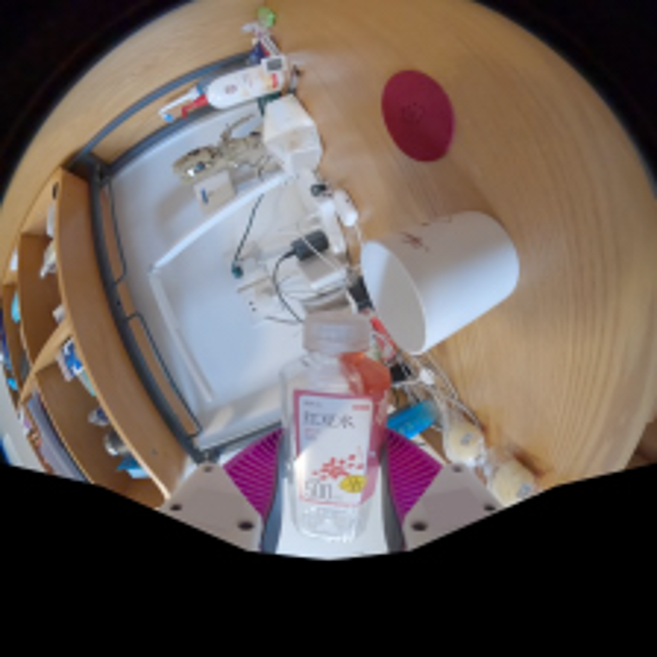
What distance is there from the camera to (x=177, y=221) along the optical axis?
1.621ft

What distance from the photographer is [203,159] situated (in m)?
0.351

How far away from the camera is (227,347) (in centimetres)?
56.3

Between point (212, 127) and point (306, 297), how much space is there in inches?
21.23

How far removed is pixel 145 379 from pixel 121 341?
9.5 centimetres

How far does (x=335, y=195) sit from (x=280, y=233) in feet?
0.737

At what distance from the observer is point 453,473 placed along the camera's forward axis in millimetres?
89

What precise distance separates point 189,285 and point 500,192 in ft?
1.945

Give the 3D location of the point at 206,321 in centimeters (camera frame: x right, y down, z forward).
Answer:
(-28.2, -1.4, 54.4)

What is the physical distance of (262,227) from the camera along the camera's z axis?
0.534 meters

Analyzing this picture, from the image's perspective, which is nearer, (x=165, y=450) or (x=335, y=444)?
(x=335, y=444)

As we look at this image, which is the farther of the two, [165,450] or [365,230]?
[165,450]

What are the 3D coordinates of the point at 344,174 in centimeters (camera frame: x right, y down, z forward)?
(2.2, -21.9, 32.0)

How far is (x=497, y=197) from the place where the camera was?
12.3 centimetres

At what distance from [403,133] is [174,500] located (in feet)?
0.920

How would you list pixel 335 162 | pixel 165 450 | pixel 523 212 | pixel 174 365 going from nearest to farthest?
pixel 523 212 → pixel 335 162 → pixel 165 450 → pixel 174 365

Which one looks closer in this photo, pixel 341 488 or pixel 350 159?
pixel 341 488

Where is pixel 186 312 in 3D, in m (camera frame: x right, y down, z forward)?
(-0.334, -0.035, 0.532)

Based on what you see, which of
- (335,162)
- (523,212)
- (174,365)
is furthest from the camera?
(174,365)

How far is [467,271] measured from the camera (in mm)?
125

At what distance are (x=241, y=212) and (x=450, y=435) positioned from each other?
22.90 inches

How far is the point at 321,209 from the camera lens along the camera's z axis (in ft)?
1.383

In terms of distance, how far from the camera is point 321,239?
0.466 meters
